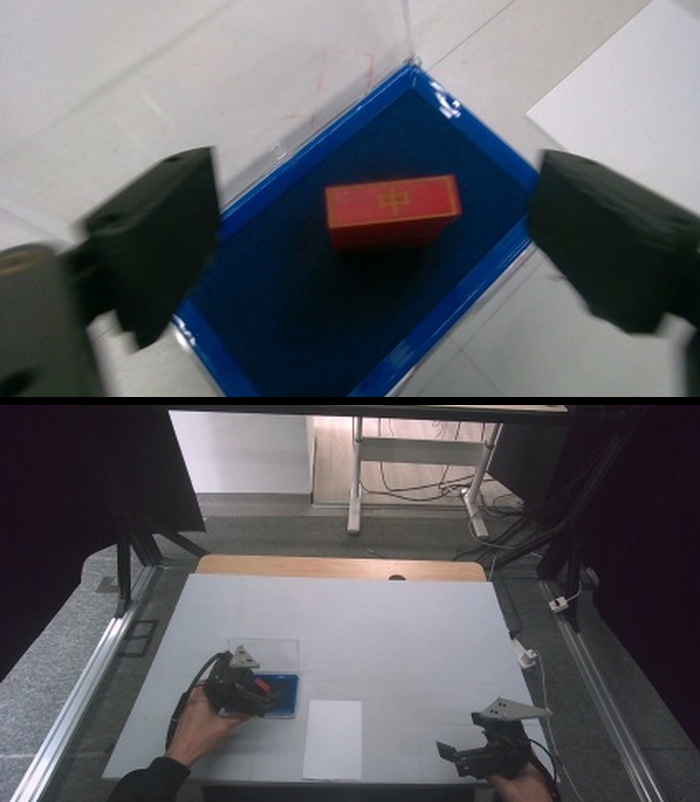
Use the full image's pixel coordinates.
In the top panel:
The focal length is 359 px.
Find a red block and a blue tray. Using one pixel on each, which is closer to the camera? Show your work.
Red block: pixel (392, 209), depth: about 8.9 cm
Blue tray: pixel (461, 292), depth: about 12.1 cm
Comparison: 8.9 < 12.1
Answer: red block
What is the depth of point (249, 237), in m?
0.129
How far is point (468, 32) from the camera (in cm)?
17.2
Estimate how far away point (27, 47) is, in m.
0.171
